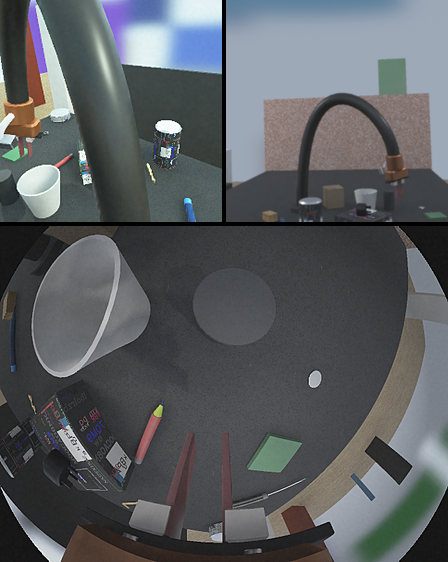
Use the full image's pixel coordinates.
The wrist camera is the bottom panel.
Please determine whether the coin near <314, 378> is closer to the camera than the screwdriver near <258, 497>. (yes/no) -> yes
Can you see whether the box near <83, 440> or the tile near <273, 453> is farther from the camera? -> the tile
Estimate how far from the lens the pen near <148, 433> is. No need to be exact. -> 0.14 metres
